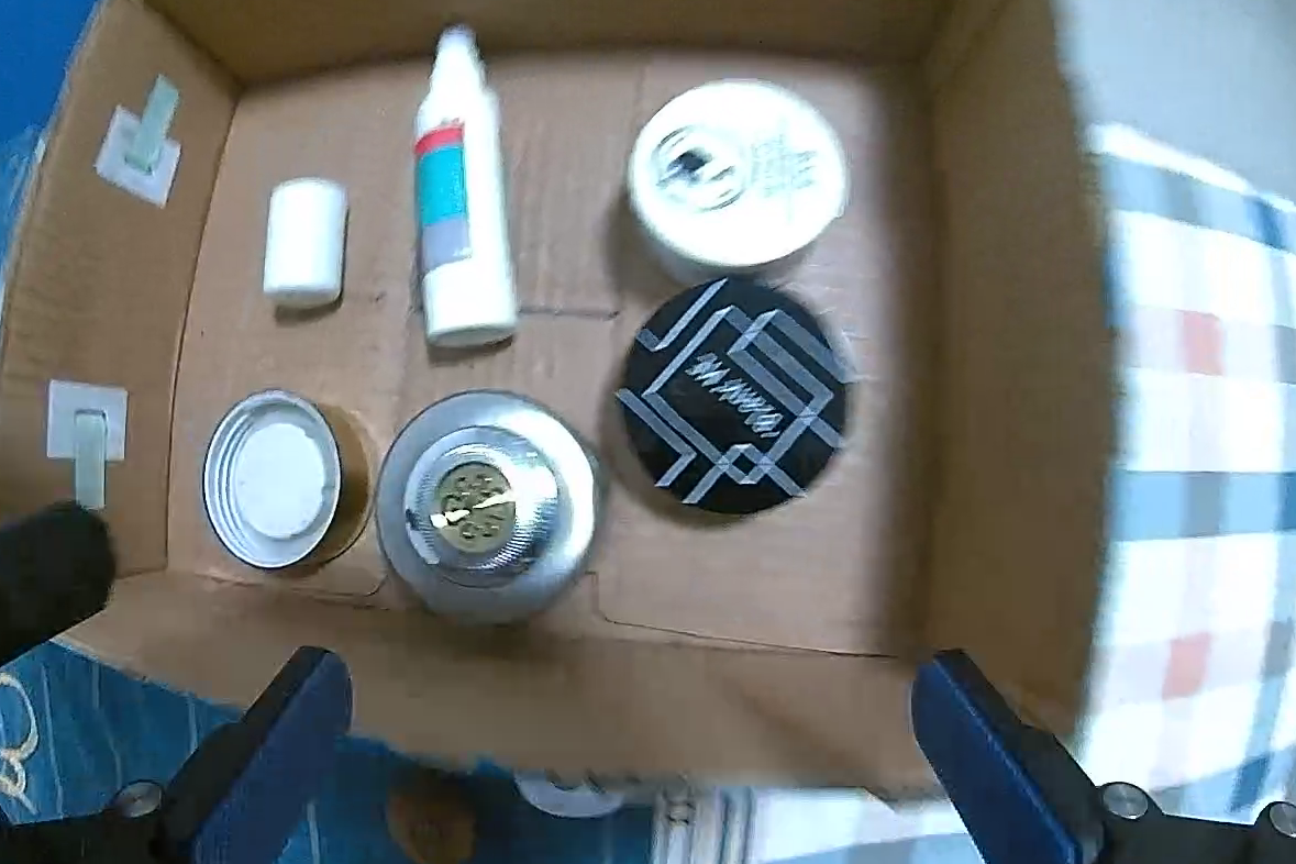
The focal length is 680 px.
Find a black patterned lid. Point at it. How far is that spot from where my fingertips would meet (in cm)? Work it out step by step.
Where the fingertips would meet: pixel (634, 645), depth ≈ 12.9 cm
Black patterned lid: pixel (734, 398), depth ≈ 18.9 cm
Ahead = object depth - fingertip depth = 18.9 - 12.9 = 6.0 cm
Right of the fingertips ≈ 2.9 cm
Down from the fingertips ≈ -5.3 cm
Distance = sqrt(ahead^2 + right^2 + down^2) = sqrt(6.0^2 + 2.9^2 + (-5.3)^2) = 8.5 cm
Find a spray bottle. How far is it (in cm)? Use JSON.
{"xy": [465, 209], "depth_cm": 20.4}
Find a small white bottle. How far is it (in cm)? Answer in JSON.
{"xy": [302, 250], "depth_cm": 20.6}
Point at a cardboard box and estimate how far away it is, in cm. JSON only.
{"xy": [1009, 330], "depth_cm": 17.2}
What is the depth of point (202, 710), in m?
0.233
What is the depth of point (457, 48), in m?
0.213
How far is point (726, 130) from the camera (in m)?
0.184
